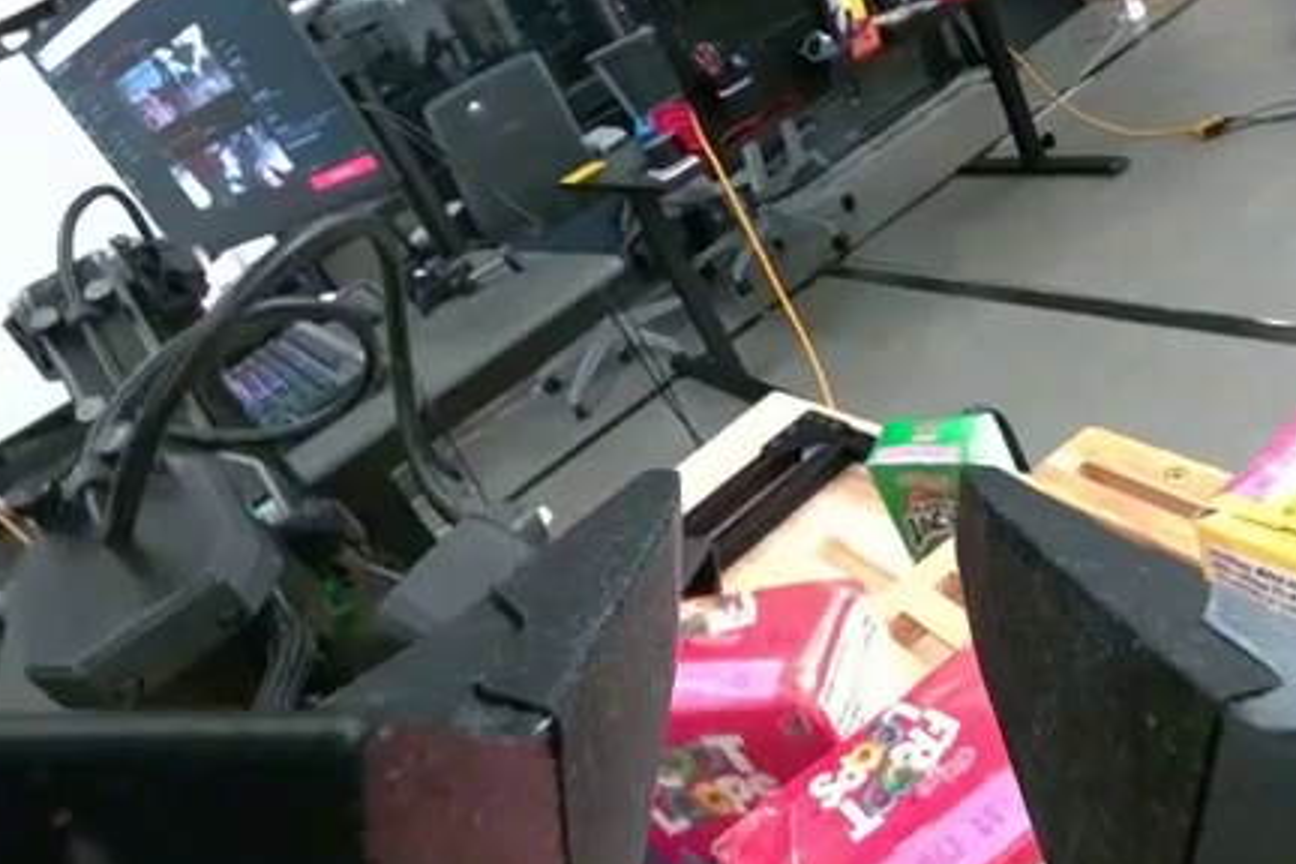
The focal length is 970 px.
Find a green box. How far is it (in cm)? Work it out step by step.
Location: (931, 448)
Endpoints: (886, 502), (999, 423)
Span in the image = sqrt((999 - 886)^2 + (502 - 423)^2) = 138 px
True span: about 8.3 cm
Depth = focal length * true span / span in the image = 970 * 8.3 / 138 = 58.3 cm
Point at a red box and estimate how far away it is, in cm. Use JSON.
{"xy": [904, 808], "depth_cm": 17.0}
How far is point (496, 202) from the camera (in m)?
3.32
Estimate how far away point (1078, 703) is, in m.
0.08
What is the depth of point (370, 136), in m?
1.06
